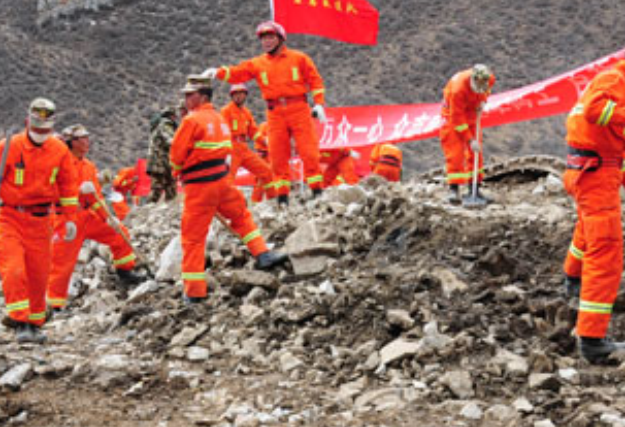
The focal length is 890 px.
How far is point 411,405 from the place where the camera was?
4.91 meters

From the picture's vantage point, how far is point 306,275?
7.34 meters

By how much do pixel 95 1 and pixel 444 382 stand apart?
36.0 metres

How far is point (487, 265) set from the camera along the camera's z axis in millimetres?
6778

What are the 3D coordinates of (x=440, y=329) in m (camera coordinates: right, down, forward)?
(0.83, 0.75, 5.80)

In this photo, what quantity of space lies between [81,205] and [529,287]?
4.10 meters

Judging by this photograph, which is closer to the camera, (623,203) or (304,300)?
(304,300)

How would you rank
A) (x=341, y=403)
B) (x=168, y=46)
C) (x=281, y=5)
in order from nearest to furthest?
(x=341, y=403)
(x=281, y=5)
(x=168, y=46)

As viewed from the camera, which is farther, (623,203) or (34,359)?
(623,203)

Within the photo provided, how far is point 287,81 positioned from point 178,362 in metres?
4.08

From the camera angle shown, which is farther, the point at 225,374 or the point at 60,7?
the point at 60,7

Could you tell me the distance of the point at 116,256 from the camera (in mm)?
9010

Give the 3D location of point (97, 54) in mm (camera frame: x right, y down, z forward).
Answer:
(-8673, -6432, 35708)

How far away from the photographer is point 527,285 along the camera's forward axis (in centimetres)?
665

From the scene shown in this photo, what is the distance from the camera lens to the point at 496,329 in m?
5.77

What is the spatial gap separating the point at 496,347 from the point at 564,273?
1430 mm

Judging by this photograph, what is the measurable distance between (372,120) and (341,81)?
1912 centimetres

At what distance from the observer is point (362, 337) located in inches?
238

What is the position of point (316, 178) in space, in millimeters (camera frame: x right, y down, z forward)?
(48, -403, 10095)

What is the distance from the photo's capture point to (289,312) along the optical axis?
6607 millimetres

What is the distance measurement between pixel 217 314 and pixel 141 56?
3007 cm

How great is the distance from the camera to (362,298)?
21.3ft

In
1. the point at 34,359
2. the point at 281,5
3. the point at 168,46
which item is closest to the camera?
the point at 34,359
